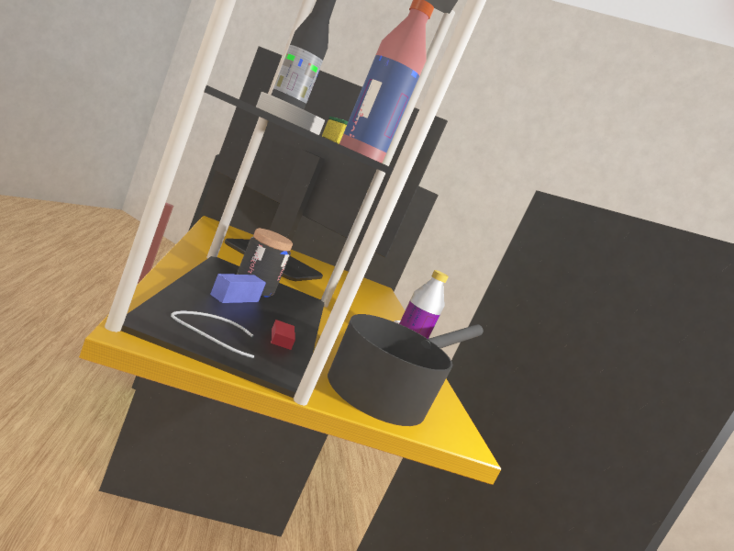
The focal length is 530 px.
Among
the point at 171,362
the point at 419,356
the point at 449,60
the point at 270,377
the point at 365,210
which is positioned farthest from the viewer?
the point at 365,210

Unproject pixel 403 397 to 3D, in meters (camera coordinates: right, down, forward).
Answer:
(0.051, 0.170, 0.736)

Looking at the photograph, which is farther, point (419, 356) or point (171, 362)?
point (419, 356)

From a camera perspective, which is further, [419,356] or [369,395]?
[419,356]

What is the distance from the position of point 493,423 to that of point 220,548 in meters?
0.95

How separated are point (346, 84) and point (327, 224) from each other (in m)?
0.33

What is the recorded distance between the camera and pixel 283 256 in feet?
3.22

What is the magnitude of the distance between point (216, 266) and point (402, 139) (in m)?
0.49

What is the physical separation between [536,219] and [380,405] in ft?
3.21

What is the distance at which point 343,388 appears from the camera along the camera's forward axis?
757mm

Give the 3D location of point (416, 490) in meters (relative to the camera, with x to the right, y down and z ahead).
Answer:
(0.150, 0.657, 1.610)

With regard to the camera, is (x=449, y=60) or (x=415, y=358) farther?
(x=415, y=358)

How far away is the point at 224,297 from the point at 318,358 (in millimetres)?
279

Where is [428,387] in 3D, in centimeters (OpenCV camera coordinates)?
(8.6, 15.8, 74.6)

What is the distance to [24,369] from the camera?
2.04m

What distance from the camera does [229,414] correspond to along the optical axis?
1632 millimetres

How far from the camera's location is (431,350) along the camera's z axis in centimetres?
86.2

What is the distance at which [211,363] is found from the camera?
0.68 m

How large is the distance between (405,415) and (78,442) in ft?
5.01

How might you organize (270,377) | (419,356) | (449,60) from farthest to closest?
(419,356) > (270,377) > (449,60)

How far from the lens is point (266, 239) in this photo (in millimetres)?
961

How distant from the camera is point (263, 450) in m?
1.68

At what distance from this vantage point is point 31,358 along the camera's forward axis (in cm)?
212.3
